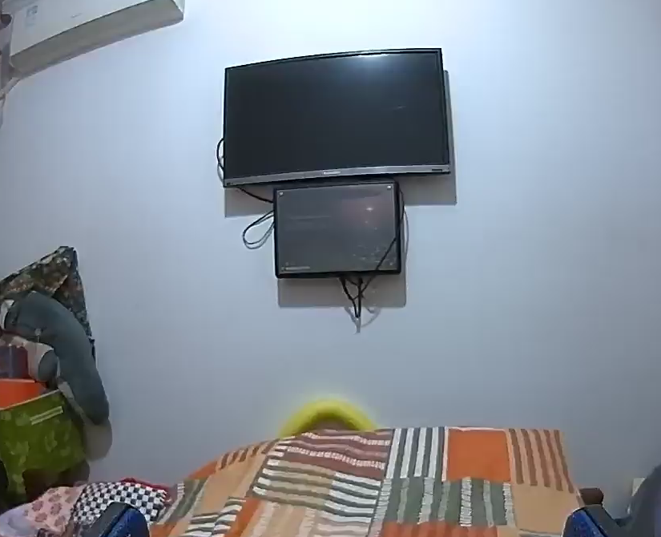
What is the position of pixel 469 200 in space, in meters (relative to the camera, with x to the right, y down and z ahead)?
(0.437, -0.228, 1.543)

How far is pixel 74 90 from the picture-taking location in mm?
1818

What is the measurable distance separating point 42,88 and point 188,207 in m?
1.02

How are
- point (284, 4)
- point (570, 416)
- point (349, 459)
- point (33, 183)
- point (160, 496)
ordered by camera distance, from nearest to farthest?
1. point (349, 459)
2. point (160, 496)
3. point (570, 416)
4. point (284, 4)
5. point (33, 183)

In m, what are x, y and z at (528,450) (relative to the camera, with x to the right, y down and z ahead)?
(0.364, 0.322, 0.811)

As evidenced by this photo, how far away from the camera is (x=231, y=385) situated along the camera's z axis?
165.2 centimetres

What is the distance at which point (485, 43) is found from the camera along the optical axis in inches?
61.14

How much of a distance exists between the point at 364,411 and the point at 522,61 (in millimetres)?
1325

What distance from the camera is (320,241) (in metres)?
1.53

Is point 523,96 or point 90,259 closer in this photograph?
point 523,96

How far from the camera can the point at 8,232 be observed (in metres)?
1.84

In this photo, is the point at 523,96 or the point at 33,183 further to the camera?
the point at 33,183

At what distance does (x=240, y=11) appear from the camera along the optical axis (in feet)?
5.58

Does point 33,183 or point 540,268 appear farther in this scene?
point 33,183

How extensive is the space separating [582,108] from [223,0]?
1366 mm

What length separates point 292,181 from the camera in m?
1.59

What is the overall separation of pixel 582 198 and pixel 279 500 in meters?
1.34

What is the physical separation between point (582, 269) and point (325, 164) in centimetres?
88.6

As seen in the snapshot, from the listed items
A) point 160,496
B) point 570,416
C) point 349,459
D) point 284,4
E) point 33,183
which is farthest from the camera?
point 33,183

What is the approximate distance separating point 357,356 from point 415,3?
4.176 feet

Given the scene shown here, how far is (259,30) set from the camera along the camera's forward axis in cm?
168.6

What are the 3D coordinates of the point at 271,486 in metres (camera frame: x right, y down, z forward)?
(-0.097, 0.341, 0.727)

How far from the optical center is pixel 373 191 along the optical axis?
1.52m
